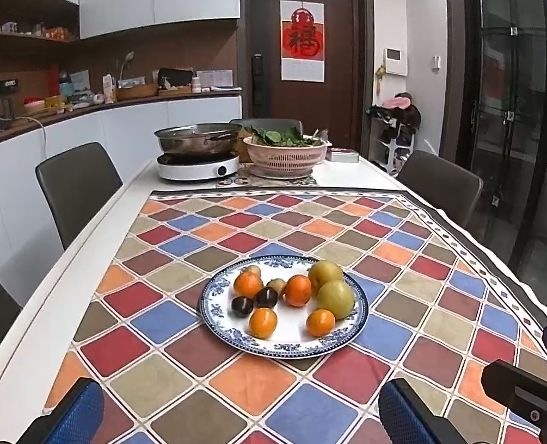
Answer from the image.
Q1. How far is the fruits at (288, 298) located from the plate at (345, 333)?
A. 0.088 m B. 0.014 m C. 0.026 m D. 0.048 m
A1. A

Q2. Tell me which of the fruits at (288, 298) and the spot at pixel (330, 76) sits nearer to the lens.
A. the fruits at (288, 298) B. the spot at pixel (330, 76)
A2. A

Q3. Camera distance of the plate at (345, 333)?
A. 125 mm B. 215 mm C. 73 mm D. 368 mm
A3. D

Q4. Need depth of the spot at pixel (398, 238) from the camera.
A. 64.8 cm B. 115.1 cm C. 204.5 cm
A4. A

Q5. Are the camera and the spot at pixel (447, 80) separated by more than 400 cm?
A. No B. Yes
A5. A

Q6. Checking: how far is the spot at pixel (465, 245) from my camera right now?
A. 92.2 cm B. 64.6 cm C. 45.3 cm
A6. B

